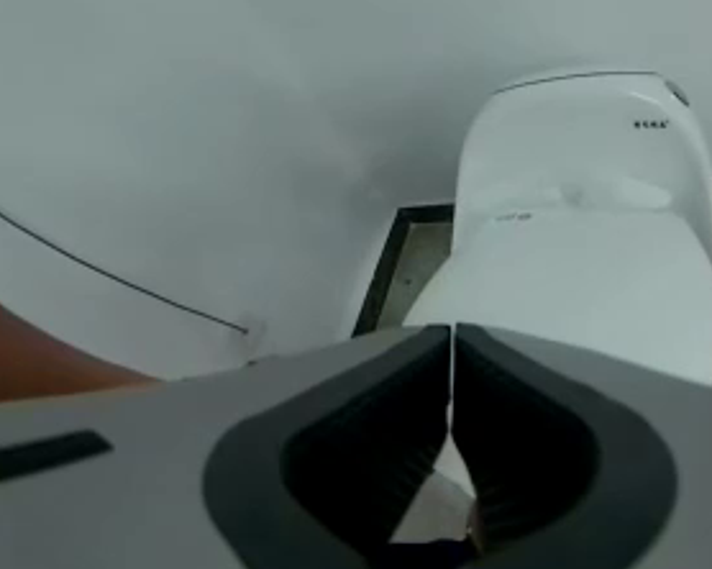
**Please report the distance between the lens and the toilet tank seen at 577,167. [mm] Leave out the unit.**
503

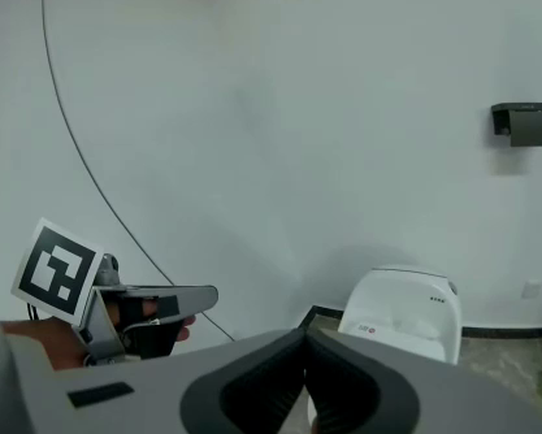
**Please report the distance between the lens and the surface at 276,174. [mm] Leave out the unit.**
1020

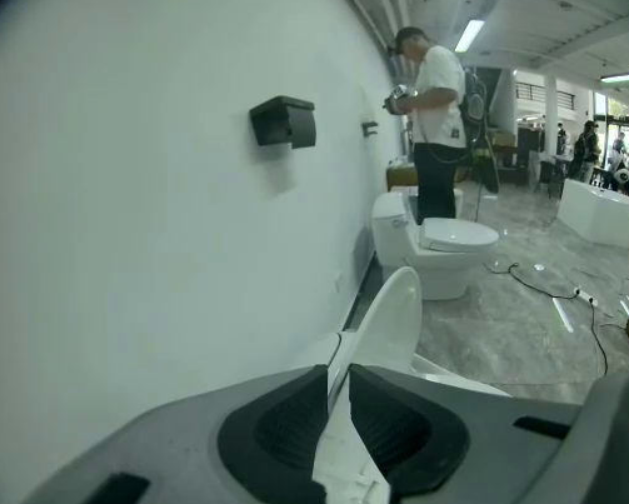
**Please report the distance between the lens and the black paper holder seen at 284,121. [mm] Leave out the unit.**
431

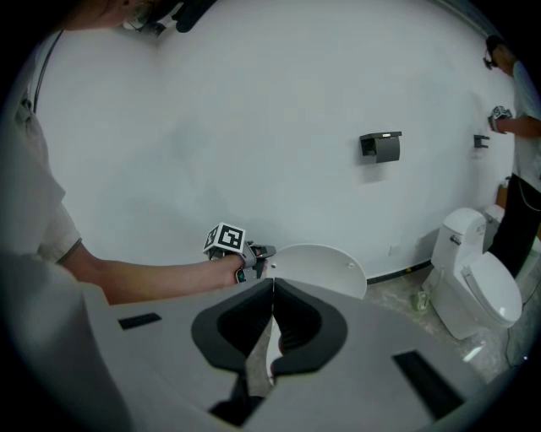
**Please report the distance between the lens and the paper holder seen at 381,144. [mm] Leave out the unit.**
400

